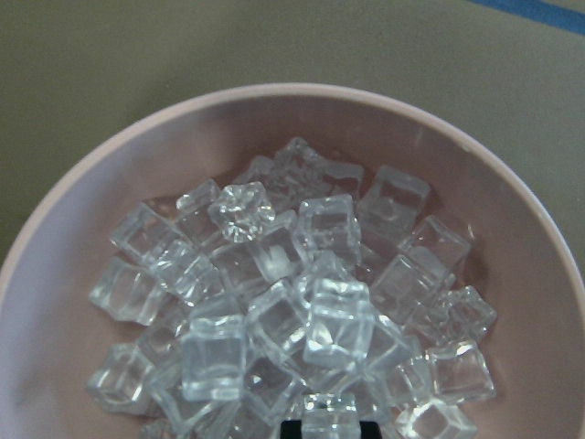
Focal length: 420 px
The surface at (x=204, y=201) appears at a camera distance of 18 centimeters.
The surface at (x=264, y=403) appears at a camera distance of 18 centimeters.
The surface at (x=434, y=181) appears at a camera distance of 16 centimeters.
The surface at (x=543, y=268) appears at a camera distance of 14 centimeters.
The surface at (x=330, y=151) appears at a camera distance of 18 centimeters.
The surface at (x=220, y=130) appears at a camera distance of 15 centimeters.
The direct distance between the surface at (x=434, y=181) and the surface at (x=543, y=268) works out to 5 centimeters.
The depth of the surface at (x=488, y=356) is 18 centimeters.
